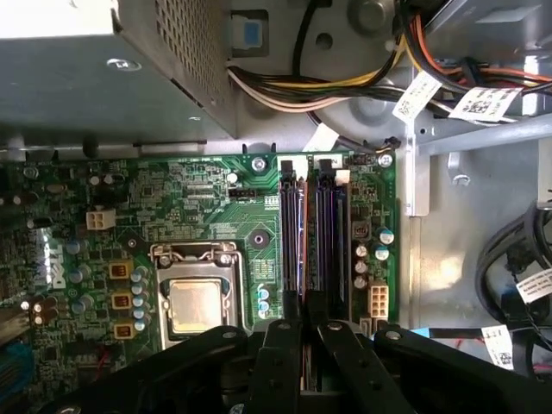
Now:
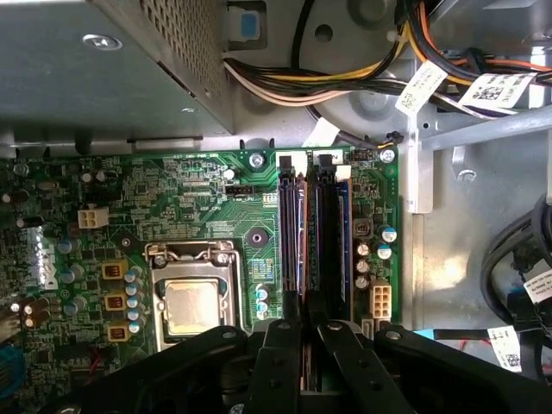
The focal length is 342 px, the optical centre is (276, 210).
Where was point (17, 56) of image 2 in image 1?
[45, 76]
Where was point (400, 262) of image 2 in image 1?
[397, 263]
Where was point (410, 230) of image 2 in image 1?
[408, 232]
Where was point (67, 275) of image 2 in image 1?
[75, 275]
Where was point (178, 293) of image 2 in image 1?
[183, 293]
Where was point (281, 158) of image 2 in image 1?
[283, 162]
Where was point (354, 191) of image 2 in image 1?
[353, 194]
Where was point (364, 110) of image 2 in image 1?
[363, 116]
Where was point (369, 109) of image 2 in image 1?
[368, 114]
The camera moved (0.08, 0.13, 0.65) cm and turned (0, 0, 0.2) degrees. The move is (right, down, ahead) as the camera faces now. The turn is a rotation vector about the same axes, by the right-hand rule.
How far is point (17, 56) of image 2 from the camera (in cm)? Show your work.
In image 1: (45, 76)
Lens distortion: small
Without the rotation = (45, 76) rotated by (0, 0, -0.2) degrees = (45, 77)
Shift in x = 45 − 17 = 28 px
Pixels from centre = 45 − 276 = -231 px
Depth = (focal length × move right − pixels from centre × move ahead) / shift = (342 × 0.08 − (-231) × 0.65) / 28 = (27.36 − (-150.15)) / 28 = 177.51 / 28 = 6.3 cm
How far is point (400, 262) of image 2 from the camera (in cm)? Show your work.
In image 1: (397, 263)
Lens distortion: small
Without the rotation = (397, 263) rotated by (0, 0, -0.2) degrees = (397, 263)
Shift in x = 397 − 400 = -3 px, too small to triangulate
Estimated depth ≈ 20.5 cm
